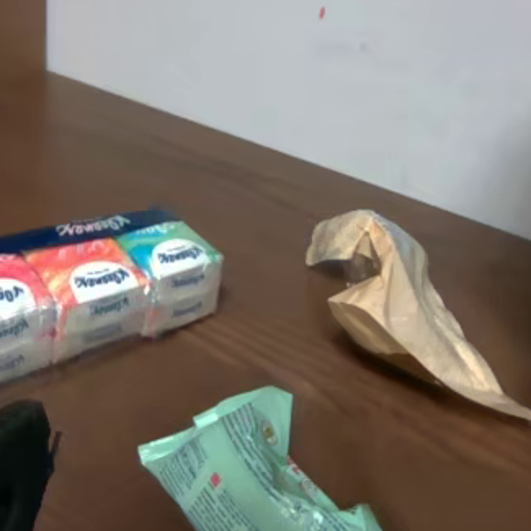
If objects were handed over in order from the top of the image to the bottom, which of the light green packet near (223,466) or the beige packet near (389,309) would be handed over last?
the light green packet

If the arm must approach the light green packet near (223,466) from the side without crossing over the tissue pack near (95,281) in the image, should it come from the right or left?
right

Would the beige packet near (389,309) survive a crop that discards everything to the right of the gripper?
no

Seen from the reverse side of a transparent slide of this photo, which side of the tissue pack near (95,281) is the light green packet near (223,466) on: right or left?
left

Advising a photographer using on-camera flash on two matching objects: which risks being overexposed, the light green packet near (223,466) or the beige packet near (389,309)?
the light green packet

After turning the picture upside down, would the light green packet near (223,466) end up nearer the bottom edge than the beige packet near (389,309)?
no

